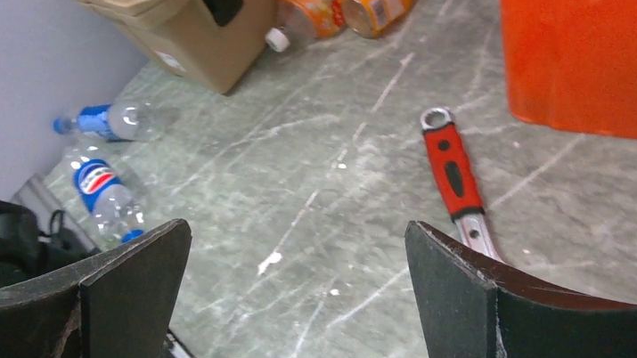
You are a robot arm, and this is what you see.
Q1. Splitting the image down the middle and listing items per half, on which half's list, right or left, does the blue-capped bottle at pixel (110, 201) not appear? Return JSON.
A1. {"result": "right"}

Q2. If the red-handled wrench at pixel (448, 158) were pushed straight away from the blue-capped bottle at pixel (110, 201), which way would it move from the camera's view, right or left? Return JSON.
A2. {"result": "right"}

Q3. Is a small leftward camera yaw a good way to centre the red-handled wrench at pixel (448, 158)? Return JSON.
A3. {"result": "no"}

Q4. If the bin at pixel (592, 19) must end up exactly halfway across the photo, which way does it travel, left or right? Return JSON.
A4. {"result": "left"}

